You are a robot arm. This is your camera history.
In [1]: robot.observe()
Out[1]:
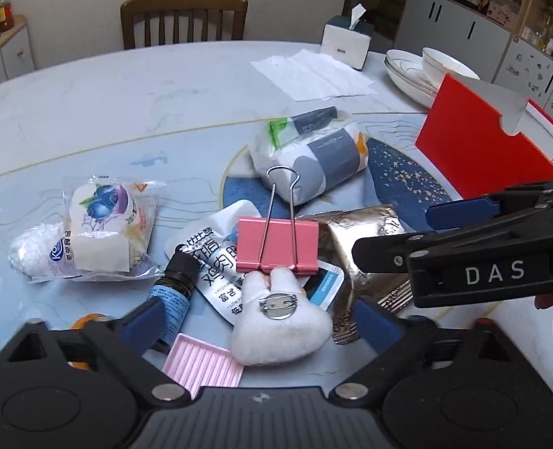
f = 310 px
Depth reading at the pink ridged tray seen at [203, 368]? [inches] Maybe 6.3 inches.
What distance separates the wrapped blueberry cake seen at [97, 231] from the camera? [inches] Maybe 6.3 inches.
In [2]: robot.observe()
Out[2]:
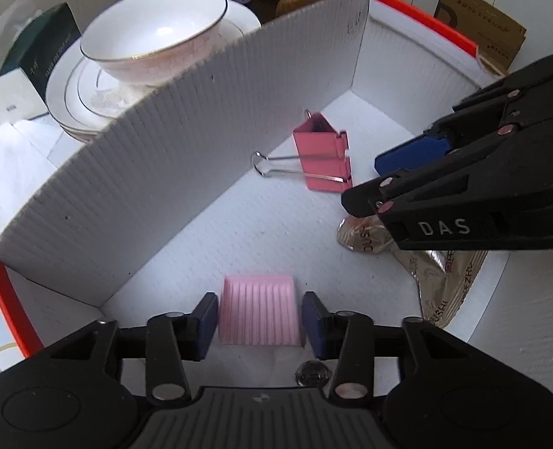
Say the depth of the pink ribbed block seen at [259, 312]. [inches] Its depth is about 6.2 inches.
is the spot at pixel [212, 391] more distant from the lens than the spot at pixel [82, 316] Nope
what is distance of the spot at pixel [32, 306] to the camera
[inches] 3.8 inches, roughly.
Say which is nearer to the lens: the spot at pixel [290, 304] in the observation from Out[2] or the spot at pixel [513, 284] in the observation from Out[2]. That would be the spot at pixel [290, 304] in the observation from Out[2].
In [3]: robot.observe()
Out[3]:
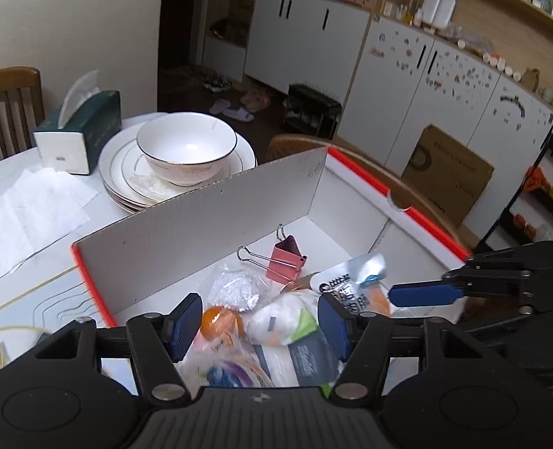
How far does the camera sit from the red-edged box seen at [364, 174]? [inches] 12.5 inches.
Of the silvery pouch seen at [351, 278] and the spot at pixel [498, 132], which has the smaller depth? That's the silvery pouch seen at [351, 278].
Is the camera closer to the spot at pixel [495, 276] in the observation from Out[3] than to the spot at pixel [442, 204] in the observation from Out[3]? Yep
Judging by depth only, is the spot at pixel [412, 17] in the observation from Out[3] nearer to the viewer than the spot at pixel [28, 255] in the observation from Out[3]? Nope
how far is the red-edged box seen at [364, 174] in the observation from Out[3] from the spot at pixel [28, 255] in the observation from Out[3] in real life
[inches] 15.2 inches
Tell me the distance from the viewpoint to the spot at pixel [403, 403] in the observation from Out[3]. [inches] 2.1 inches from the camera.
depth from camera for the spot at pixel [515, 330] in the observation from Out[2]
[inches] Somewhere near 7.1 inches.
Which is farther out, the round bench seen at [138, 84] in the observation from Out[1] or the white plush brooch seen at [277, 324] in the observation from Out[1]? It would be the round bench.
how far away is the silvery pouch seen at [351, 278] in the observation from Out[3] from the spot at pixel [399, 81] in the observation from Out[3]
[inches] It's about 66.0 inches.
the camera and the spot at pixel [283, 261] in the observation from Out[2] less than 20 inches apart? Yep
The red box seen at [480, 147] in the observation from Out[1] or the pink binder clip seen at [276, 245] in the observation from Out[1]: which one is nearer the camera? It's the pink binder clip.
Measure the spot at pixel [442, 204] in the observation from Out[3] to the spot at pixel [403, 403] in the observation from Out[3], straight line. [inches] Straight line: 68.4 inches.
